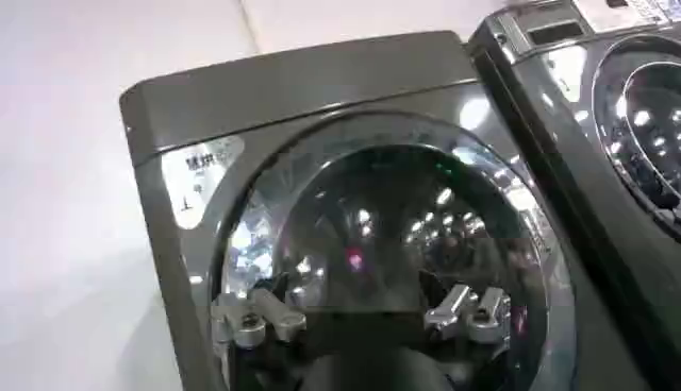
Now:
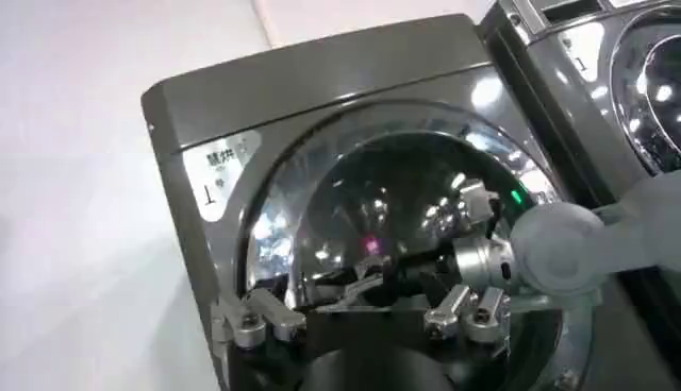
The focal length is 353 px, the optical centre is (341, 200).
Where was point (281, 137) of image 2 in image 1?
[265, 144]
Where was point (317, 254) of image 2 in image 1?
[298, 266]
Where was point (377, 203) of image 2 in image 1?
[361, 216]
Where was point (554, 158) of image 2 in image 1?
[540, 177]
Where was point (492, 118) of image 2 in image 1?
[479, 134]
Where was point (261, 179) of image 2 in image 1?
[242, 185]
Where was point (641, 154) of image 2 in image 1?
[622, 175]
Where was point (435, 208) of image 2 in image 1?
[420, 223]
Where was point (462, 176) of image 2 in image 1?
[448, 192]
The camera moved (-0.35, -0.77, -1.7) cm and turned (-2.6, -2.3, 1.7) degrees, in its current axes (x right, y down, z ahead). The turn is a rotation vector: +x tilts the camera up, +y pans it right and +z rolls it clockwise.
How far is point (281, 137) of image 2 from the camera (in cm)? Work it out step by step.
Match in image 1: (265, 144)
Lens distortion: small
With the camera's turn undone = (265, 144) rotated by (2.6, 2.3, -1.7) degrees = (277, 130)
Shift in y = 130 - 137 = -7 px, too small to triangulate
Depth by eye ≈ 57.8 cm
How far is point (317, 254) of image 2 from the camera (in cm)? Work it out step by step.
Match in image 1: (298, 266)
Lens distortion: small
With the camera's turn undone = (298, 266) rotated by (2.6, 2.3, -1.7) degrees = (314, 250)
Shift in y = 250 - 254 = -4 px, too small to triangulate
Depth by eye ≈ 54.2 cm
